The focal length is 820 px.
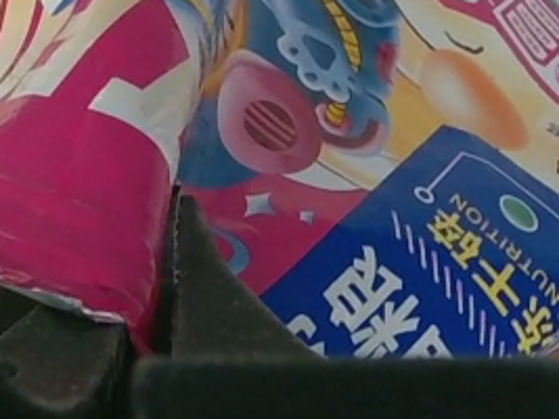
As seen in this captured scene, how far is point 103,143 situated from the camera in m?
0.12

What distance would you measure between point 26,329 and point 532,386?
0.208 ft

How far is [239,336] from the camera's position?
0.09 m

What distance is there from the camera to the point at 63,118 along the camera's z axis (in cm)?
12.0

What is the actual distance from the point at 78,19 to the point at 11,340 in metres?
0.07

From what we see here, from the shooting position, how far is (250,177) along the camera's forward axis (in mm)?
179

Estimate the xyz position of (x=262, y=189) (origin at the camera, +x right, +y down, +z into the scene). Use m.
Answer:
(-0.004, -0.005, 0.180)

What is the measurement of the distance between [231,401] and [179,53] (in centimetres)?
10.9

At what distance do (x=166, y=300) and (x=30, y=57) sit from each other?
5.7 cm

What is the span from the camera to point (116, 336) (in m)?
0.09

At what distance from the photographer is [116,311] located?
0.09 m

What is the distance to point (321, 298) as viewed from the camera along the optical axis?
0.591 feet

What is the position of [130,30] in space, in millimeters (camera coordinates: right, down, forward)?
(-25, -30, 133)

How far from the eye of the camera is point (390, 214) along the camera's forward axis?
204 mm

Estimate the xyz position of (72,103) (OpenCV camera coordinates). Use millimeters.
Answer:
(-31, -16, 121)

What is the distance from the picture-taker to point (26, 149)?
0.381ft
